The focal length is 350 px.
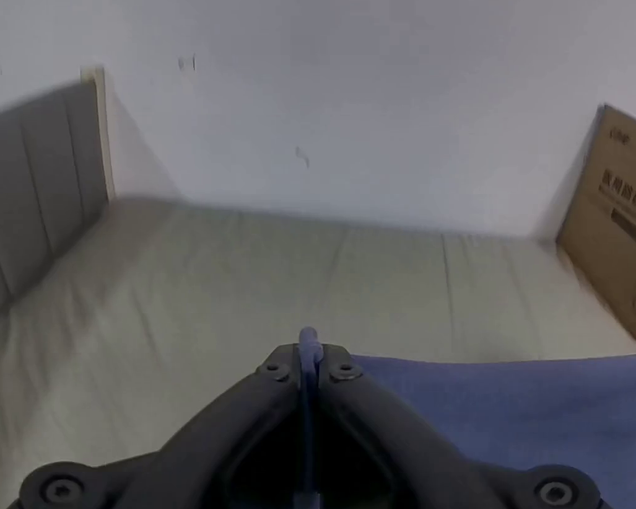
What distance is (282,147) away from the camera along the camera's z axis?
91.4cm

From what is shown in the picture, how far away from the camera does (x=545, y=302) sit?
0.788 m

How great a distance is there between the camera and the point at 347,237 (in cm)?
94.5

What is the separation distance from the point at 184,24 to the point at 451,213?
0.936 metres

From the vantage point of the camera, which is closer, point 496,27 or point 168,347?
point 168,347

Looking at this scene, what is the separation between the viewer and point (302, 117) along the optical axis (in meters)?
0.866

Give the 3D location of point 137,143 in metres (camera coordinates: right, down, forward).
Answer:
(-0.530, -0.309, 0.902)

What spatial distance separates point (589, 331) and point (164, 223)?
1141 mm

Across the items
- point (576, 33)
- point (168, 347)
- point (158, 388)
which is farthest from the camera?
point (576, 33)

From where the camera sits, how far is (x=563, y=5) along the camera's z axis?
0.647 metres

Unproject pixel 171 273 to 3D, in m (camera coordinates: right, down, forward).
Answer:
(-0.319, 0.048, 0.729)

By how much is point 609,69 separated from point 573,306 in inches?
28.99

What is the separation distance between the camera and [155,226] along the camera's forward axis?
0.866 m

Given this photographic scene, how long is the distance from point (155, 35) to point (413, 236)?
35.91 inches

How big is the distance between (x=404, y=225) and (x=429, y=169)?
19.0cm

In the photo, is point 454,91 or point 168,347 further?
point 454,91

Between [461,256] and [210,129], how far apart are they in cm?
77.5

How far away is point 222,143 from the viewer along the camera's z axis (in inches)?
35.73

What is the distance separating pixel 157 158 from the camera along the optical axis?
3.048ft

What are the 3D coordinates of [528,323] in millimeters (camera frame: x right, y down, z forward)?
(484, 177, 721)

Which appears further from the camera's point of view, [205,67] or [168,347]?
[205,67]

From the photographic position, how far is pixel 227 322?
642mm

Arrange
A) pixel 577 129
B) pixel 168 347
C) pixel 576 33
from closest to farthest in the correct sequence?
1. pixel 168 347
2. pixel 576 33
3. pixel 577 129
